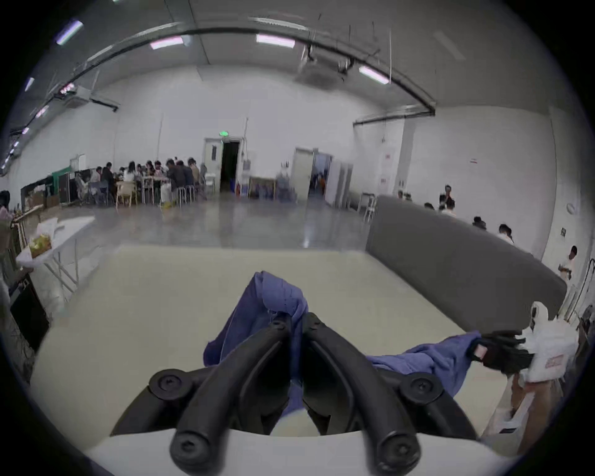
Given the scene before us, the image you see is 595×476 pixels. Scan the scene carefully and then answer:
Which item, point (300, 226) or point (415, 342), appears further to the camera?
point (300, 226)

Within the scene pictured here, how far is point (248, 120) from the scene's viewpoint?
560.2cm

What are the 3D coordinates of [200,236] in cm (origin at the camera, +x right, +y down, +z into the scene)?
(-154.0, -4.2, 251.4)

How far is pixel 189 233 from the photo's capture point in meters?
2.548

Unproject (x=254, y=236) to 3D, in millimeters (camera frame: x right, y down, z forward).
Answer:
(-727, -34, 2900)

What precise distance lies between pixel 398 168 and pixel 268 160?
566.5 centimetres

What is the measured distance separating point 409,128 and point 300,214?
270.04 inches

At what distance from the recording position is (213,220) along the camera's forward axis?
334.0 cm

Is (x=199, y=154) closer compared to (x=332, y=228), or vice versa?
(x=332, y=228)

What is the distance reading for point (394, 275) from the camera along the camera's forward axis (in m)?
1.103

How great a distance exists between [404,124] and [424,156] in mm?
1735

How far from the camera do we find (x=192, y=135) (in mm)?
5167

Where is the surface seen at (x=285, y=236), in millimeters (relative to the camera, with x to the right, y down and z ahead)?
(-210, -36, 3152)

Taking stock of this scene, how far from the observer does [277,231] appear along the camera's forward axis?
3.381 metres

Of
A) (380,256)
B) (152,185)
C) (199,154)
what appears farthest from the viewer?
(199,154)

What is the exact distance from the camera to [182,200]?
423.7 cm

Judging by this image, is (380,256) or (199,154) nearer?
(380,256)

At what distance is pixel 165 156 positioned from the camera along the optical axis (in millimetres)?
5080

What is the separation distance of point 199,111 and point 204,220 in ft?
16.635

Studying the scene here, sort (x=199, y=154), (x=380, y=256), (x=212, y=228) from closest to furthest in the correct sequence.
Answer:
(x=380, y=256), (x=212, y=228), (x=199, y=154)

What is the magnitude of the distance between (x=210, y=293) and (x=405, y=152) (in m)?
8.938

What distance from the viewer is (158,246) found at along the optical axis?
0.981 metres

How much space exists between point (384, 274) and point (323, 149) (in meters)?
7.092
